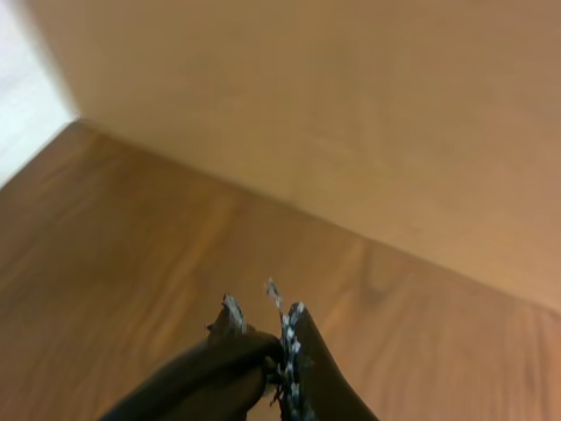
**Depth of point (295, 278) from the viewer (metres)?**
I'd say 0.513m.

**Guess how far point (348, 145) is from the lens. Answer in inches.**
Approximately 17.0in.

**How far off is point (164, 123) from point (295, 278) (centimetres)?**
Looks like 29.0cm.

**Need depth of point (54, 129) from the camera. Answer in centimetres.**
I'd estimate 61.1cm.

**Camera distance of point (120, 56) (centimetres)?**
Looks like 46.5cm.

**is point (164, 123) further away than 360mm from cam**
Yes

